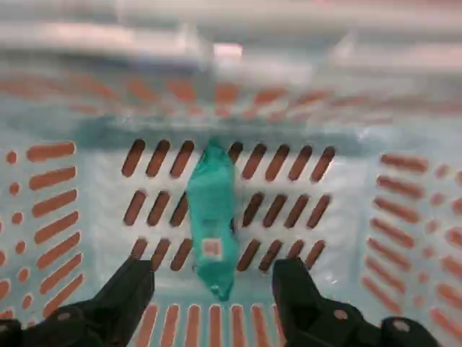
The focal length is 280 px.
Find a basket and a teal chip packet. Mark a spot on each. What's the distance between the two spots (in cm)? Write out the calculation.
Basket: pixel (342, 141), depth ~ 26.2 cm
Teal chip packet: pixel (211, 184), depth ~ 21.5 cm
Offset across the image ~ 12.6 cm
Depth offset = 26.2 - 21.5 = 4.7 cm
Straight-line distance = sqrt(offset across the image**2 + depth offset**2) = sqrt(12.6**2 + 4.7**2) = 13.4 cm
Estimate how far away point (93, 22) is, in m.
0.075
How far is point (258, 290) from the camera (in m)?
0.283
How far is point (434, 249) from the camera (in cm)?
18.9
